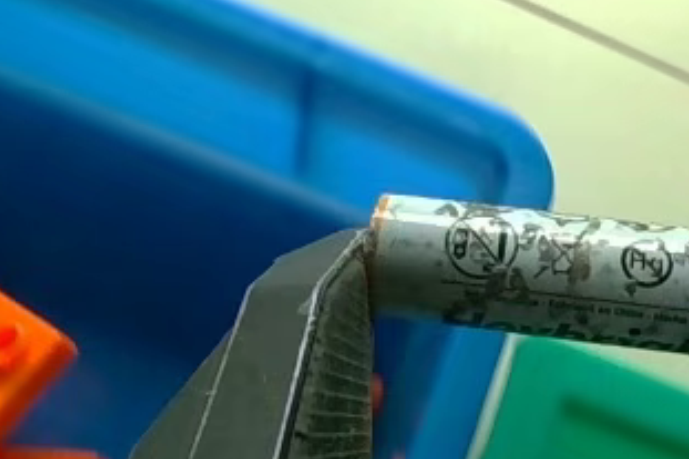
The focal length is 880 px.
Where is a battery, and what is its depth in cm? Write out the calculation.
Pixel: (585, 280)
Endpoints: (578, 341), (593, 218)
Apparent span = sqrt((593 - 578)^2 + (341 - 218)^2) = 124 px
Actual span: about 1.4 cm
Depth = focal length * actual span / apparent span = 880 * 1.4 / 124 = 9.9 cm
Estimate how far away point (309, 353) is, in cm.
7.1
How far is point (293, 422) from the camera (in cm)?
6.5
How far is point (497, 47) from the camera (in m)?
0.284
